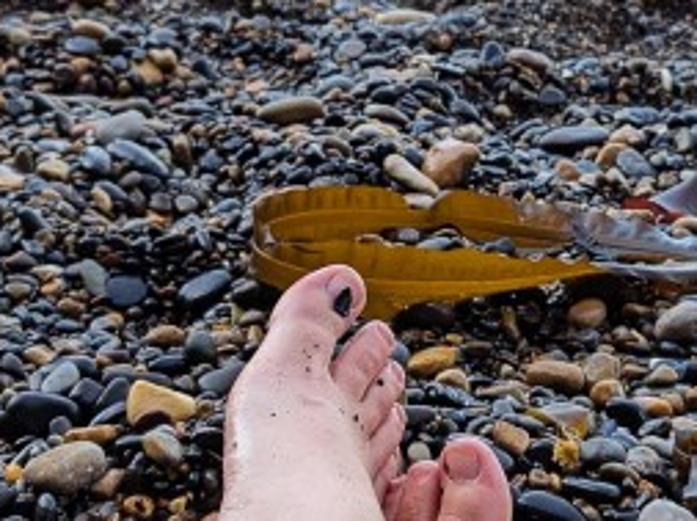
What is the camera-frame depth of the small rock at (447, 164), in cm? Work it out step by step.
Edge pixels: (422, 164), (477, 164)
Actual size across the view ~ 3.4 cm
Size in pixels = 477 - 422 = 55 px
Focal length ~ 1700 px
Depth = focal length * actual size / size in pixels = 1700 * 3.4 / 55 = 105.1 cm
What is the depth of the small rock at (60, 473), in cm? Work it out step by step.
Edge pixels: (24, 483), (105, 452)
Actual size across the view ~ 3.9 cm
Size in pixels = sqrt((105 - 24)**2 + (483 - 452)**2) = 87 px
Depth = focal length * actual size / size in pixels = 1700 * 3.9 / 87 = 76.2 cm
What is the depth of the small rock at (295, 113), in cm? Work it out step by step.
Edge pixels: (257, 115), (325, 109)
Actual size across the view ~ 4.6 cm
Size in pixels = sqrt((325 - 257)**2 + (115 - 109)**2) = 68 px
Depth = focal length * actual size / size in pixels = 1700 * 4.6 / 68 = 115.0 cm
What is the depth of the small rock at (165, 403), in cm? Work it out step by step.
Edge pixels: (125, 405), (197, 403)
Actual size across the view ~ 3.4 cm
Size in pixels = sqrt((197 - 125)**2 + (405 - 403)**2) = 72 px
Depth = focal length * actual size / size in pixels = 1700 * 3.4 / 72 = 80.3 cm
